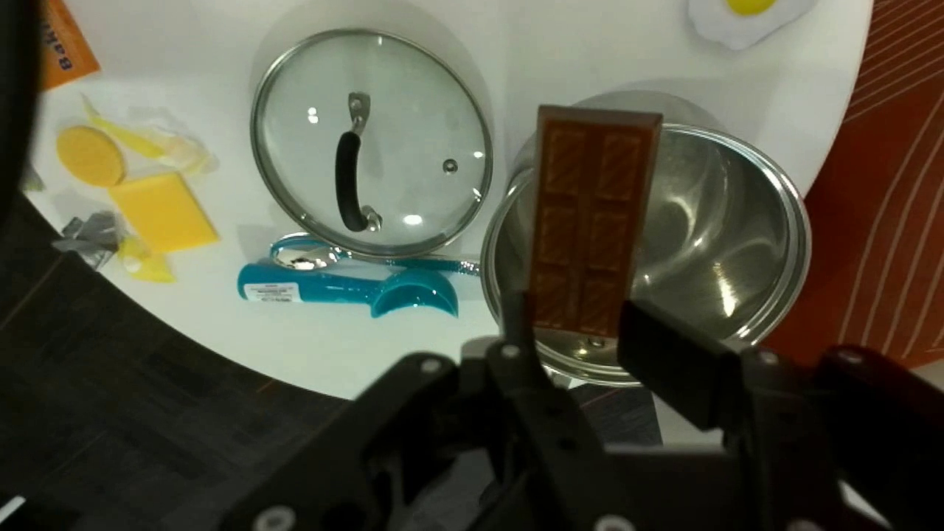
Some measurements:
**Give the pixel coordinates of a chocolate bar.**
<590, 214>

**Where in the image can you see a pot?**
<745, 199>

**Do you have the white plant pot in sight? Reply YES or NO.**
NO

